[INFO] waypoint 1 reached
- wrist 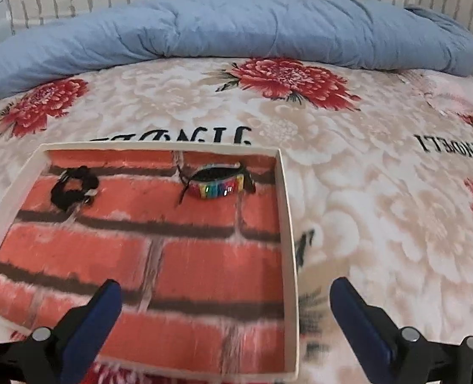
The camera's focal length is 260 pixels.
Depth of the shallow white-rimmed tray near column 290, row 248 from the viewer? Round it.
approx. 8 inches

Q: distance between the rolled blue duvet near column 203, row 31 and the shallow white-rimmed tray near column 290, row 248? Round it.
approx. 22 inches

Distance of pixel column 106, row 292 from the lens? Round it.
approx. 4 inches

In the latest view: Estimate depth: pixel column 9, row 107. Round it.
approx. 19 inches

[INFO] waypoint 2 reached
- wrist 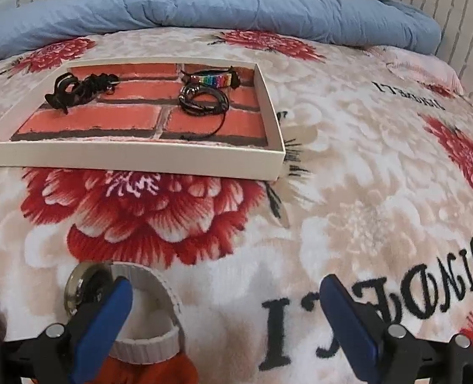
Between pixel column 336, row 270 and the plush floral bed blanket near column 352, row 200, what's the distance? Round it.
approx. 3 inches

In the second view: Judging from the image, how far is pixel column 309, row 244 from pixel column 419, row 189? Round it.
approx. 7 inches

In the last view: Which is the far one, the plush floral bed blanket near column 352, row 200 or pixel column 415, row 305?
the plush floral bed blanket near column 352, row 200

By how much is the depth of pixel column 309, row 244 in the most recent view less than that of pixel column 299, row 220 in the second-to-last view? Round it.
3 inches

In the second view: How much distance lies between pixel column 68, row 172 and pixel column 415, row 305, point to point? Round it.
approx. 13 inches

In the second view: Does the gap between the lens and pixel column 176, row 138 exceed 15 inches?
no

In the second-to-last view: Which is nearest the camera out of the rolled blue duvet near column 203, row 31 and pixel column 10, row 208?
pixel column 10, row 208

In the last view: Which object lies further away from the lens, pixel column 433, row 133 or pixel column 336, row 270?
pixel column 433, row 133

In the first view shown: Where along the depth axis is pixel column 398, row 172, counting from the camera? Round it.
approx. 13 inches

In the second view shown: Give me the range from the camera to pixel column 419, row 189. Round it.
approx. 10 inches

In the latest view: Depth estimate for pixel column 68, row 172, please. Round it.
approx. 9 inches

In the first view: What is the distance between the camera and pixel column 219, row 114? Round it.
approx. 16 inches

